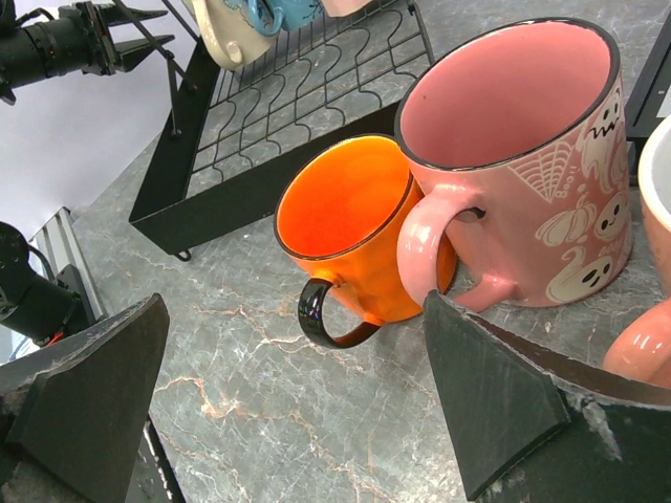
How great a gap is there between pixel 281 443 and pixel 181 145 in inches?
14.40

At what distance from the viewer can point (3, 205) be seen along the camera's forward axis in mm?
675

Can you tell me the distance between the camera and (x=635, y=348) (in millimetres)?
148

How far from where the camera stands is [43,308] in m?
0.447

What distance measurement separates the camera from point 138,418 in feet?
0.389

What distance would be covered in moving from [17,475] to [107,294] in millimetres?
471

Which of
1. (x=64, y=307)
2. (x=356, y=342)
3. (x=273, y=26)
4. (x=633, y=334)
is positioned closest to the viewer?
(x=633, y=334)

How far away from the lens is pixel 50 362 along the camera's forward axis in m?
0.084

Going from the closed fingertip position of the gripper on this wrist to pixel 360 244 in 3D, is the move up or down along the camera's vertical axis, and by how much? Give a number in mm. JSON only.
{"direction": "up", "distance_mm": 21}

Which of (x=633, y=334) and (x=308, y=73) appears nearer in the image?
(x=633, y=334)

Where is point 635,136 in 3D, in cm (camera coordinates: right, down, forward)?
(15.1, -5.8, 24.2)

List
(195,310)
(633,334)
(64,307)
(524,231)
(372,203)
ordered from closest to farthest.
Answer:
(633,334)
(524,231)
(372,203)
(195,310)
(64,307)

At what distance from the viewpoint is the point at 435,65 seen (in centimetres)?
22.0

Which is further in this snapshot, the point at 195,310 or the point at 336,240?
the point at 195,310

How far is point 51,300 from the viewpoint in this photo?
45.5 cm

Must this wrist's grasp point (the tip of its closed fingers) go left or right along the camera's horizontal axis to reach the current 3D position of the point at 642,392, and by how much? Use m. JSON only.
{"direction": "right", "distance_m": 0.062}

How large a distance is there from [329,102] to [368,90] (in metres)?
0.042

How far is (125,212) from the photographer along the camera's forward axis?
591 mm

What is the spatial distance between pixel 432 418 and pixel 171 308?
0.887 ft

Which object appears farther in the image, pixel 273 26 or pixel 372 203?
pixel 273 26

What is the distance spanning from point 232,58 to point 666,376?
0.565 metres

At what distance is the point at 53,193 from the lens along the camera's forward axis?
71.2cm

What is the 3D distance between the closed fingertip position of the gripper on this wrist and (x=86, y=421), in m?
0.073

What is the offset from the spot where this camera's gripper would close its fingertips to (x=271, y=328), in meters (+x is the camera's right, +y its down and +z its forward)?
(-0.036, 0.041, 0.193)

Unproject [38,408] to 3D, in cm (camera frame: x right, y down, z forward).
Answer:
(-5.0, 2.6, 7.2)

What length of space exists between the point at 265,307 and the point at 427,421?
15.9cm

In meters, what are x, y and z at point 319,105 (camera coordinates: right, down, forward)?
(-0.017, -0.145, 0.451)
